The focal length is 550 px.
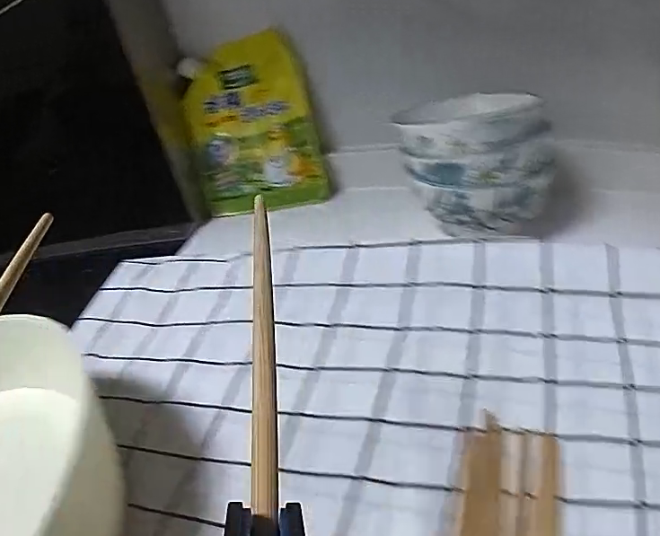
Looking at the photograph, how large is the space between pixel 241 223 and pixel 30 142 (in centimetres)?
26.1

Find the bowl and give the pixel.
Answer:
[42,503]

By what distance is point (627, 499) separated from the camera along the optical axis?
8.50 inches

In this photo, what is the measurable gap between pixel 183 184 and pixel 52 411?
0.938ft

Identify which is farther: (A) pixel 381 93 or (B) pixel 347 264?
(A) pixel 381 93

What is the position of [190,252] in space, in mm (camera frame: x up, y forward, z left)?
(17, 519, 132)

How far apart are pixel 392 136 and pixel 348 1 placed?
137 mm

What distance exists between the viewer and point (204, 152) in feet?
1.813

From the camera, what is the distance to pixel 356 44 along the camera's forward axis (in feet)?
1.596

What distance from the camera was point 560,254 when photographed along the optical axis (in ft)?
1.158

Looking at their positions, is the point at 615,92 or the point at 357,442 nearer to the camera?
the point at 357,442

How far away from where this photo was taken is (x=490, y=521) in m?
0.221

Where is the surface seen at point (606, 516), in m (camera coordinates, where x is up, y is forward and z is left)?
(-0.104, 0.212, -0.131)

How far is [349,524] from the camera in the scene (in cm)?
23.6

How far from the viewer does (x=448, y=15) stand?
1.469ft

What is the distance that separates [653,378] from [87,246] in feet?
1.875

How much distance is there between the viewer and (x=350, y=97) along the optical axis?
0.517 m

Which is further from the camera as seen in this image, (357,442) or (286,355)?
(286,355)
